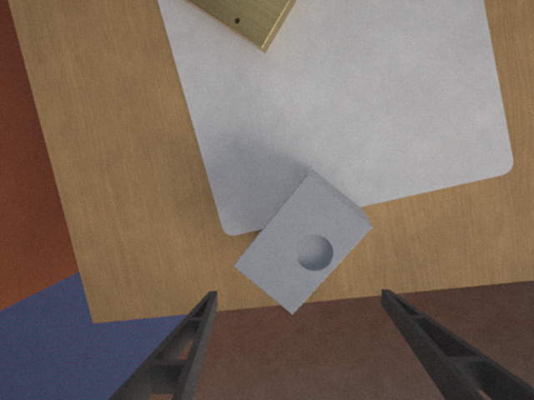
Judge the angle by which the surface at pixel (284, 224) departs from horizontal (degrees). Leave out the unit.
0
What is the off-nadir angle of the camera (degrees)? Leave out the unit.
13
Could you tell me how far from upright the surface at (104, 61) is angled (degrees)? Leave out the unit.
90
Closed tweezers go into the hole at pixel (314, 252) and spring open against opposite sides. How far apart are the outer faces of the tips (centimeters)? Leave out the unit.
3
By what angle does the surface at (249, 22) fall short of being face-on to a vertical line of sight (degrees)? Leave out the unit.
0
